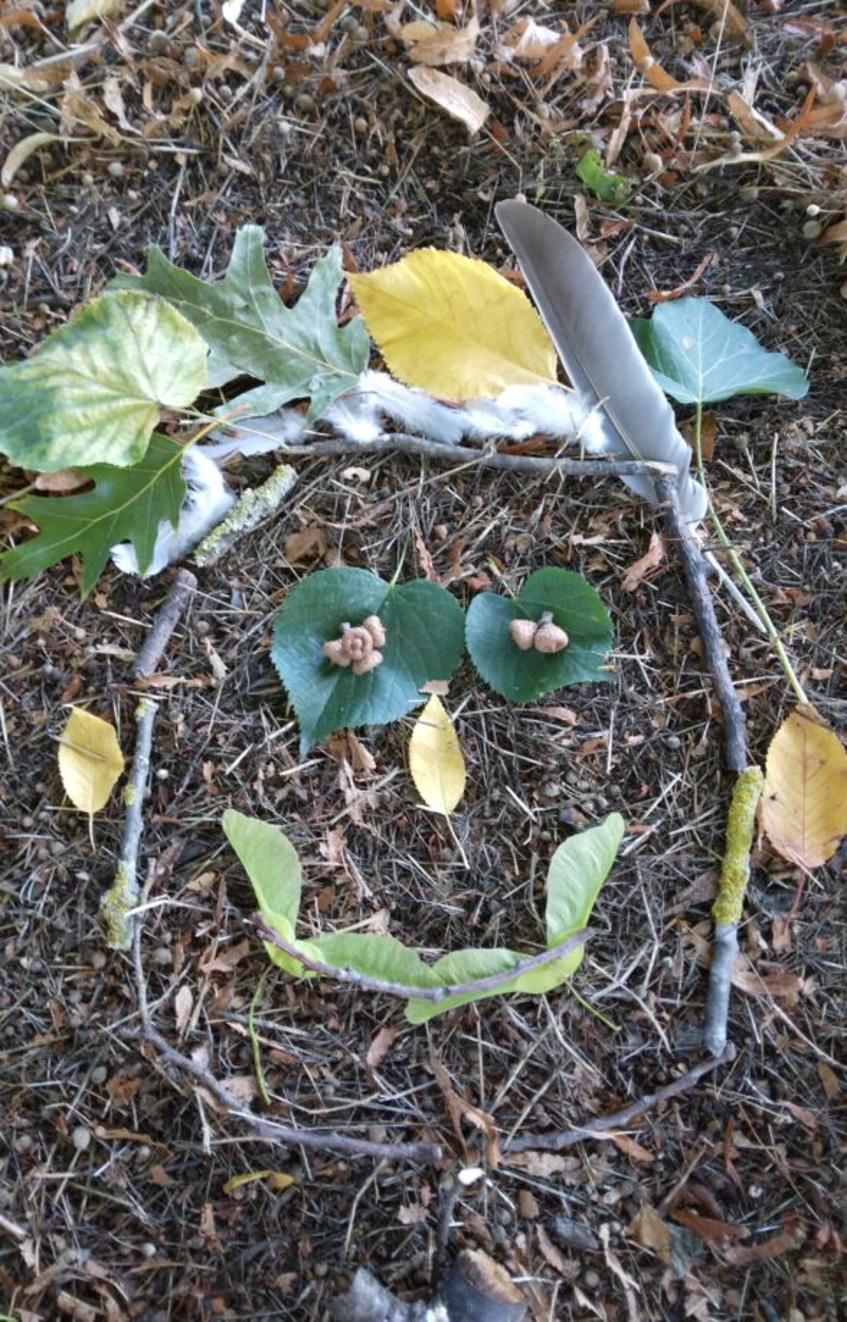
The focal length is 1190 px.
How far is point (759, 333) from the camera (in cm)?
46.7
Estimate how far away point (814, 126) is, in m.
0.468
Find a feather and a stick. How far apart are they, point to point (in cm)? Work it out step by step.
Feather: at (599, 350), depth ~ 44.9 cm
Stick: at (484, 458), depth ~ 44.8 cm
Offset across the image ~ 6.0 cm
Depth offset = 44.9 - 44.8 = 0.1 cm
Distance = sqrt(offset across the image**2 + depth offset**2) = sqrt(6.0**2 + 0.1**2) = 6.0 cm
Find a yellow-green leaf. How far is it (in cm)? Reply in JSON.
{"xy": [454, 326], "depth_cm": 43.1}
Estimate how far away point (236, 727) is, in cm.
43.2
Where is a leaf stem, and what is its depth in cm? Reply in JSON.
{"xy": [741, 568], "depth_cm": 45.3}
